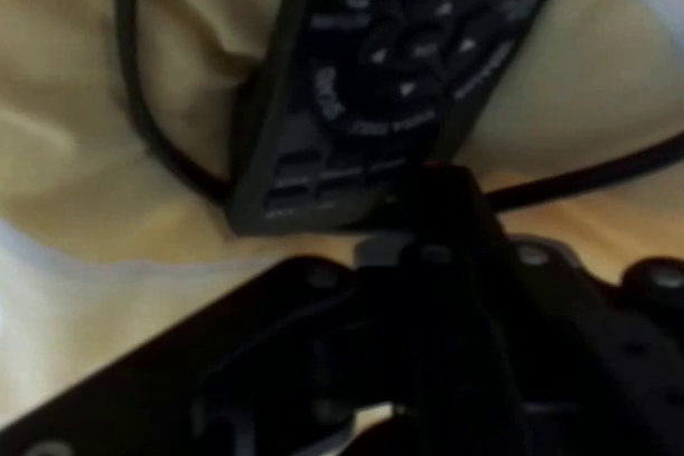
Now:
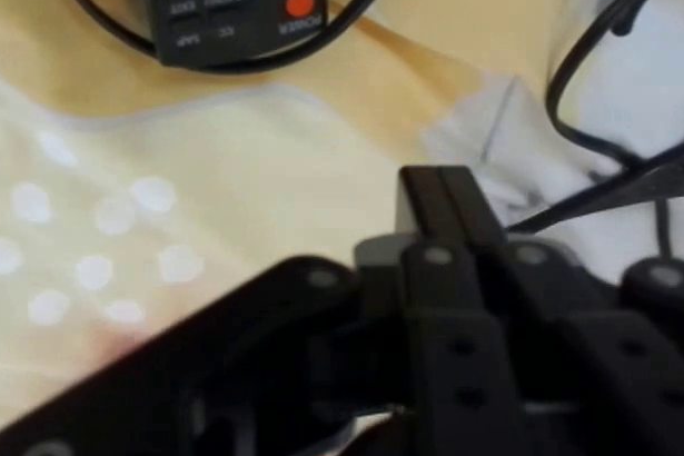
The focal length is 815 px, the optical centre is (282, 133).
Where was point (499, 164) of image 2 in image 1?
out of view
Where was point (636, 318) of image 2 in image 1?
on the gripper
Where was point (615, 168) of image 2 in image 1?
out of view
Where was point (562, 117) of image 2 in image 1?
out of view
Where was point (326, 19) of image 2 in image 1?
hidden
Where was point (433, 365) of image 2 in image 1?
on the gripper
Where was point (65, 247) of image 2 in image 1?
out of view
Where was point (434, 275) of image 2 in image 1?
on the gripper
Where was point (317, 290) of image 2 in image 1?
on the gripper
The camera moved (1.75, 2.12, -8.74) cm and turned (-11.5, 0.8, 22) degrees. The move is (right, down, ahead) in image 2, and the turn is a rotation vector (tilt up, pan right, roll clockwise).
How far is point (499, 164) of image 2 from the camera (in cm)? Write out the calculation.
Match in image 1: out of view, so can't triangulate
Estimated depth ≈ 29.4 cm
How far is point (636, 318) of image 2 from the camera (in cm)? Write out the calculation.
Match in image 1: it moves with the camera, so can't triangulate
Estimated depth ≈ 10.3 cm
